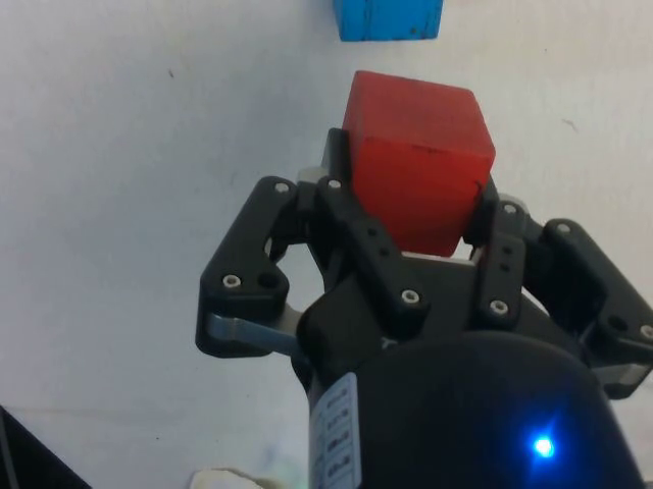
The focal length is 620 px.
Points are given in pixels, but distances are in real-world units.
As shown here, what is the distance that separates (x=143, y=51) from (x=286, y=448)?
496 mm

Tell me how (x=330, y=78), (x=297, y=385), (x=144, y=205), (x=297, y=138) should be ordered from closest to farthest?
(x=330, y=78) → (x=297, y=138) → (x=144, y=205) → (x=297, y=385)

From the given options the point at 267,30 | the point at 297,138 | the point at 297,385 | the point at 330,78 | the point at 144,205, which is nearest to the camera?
the point at 267,30

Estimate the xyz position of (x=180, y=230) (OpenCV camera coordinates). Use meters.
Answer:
(-0.111, -0.018, 0.462)

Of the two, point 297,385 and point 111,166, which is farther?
point 297,385

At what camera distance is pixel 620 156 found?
1.431ft

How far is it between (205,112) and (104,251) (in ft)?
0.497

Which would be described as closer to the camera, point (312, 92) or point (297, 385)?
point (312, 92)

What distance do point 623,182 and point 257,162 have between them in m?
0.264

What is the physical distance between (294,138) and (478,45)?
12.7 centimetres

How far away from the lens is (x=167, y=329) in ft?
1.797

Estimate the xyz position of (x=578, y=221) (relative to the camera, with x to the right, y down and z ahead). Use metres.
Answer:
(0.191, -0.026, 0.480)

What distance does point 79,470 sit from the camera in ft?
2.376

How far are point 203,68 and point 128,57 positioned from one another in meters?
0.043

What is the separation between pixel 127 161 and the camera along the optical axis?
41.4 cm

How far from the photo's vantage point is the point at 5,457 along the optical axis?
658mm

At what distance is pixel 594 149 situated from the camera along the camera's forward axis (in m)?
0.431

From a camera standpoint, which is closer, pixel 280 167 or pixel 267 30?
pixel 267 30

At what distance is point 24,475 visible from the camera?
27.20 inches

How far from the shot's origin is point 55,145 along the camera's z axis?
0.402 meters

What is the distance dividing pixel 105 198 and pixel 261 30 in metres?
0.168

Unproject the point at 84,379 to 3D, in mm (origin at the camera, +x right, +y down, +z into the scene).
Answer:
(-233, 118, 595)

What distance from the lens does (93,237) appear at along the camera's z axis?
462mm
